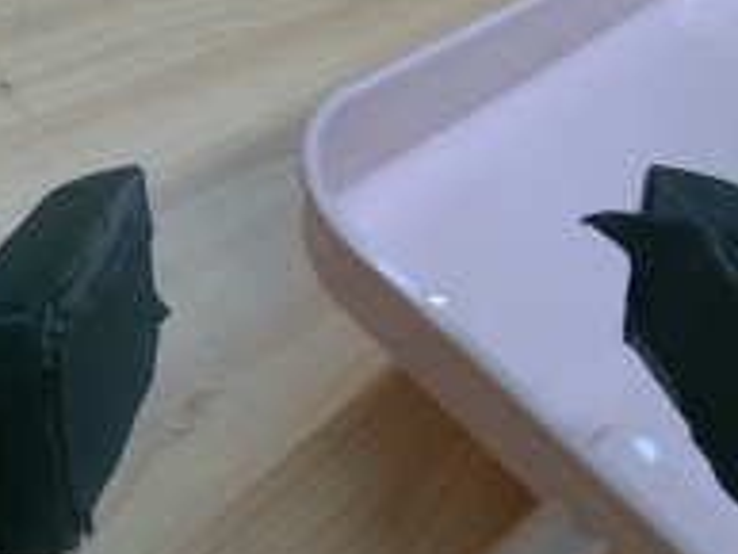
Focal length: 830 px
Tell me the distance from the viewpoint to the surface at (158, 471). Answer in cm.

20.4 cm

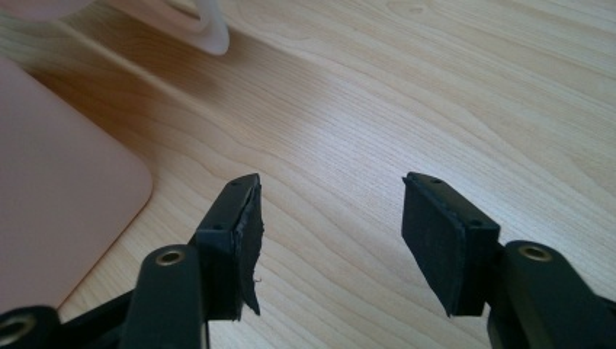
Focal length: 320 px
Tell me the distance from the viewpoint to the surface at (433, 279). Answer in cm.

8.5 cm

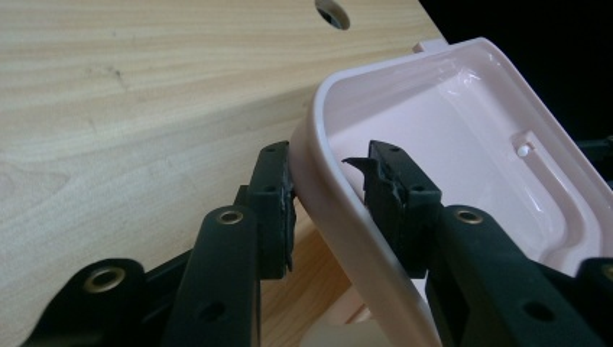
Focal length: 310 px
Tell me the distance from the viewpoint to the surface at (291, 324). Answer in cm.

18.1 cm

